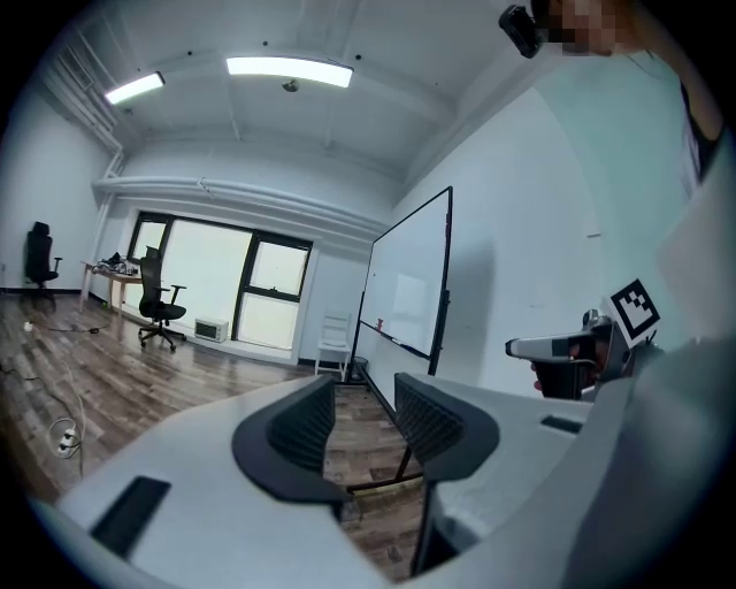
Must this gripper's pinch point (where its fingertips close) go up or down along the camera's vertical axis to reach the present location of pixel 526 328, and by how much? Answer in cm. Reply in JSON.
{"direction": "down", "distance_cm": 12.1}

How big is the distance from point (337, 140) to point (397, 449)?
12.619ft

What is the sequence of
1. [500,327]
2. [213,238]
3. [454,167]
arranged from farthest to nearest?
[213,238]
[454,167]
[500,327]

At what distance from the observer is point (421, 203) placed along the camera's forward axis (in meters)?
1.779

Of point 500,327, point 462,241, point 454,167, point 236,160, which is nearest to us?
point 500,327

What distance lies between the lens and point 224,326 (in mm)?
2075

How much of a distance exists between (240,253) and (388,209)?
238.7cm

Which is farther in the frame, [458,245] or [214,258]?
[214,258]

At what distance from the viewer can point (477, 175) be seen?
101.8 centimetres

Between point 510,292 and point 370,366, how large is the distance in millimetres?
1880

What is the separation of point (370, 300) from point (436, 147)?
2.319 meters

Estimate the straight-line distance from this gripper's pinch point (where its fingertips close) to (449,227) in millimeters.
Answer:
901

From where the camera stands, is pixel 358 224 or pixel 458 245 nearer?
pixel 458 245

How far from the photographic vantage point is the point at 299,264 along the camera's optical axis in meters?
2.583

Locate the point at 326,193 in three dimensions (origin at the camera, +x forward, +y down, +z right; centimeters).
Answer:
(228.3, -138.0, -58.3)

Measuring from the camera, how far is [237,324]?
2257 mm

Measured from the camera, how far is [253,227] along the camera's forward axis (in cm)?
226.3

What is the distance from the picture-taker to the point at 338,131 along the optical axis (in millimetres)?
2077

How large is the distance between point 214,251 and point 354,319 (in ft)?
8.091

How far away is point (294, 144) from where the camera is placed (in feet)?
7.072

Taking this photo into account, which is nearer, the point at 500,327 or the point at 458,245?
the point at 500,327

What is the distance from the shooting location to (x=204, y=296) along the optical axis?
2.120 m

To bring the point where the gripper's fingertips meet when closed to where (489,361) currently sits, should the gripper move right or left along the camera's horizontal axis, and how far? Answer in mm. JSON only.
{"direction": "right", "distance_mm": 625}

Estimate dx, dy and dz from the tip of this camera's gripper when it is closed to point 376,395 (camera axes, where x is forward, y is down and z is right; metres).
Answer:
(1.668, 1.132, 0.104)

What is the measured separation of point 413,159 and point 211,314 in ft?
13.251

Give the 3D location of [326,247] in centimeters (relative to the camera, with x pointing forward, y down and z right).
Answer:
(244.1, -60.7, -58.7)

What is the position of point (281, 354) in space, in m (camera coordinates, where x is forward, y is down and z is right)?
(2.278, 0.940, -1.231)
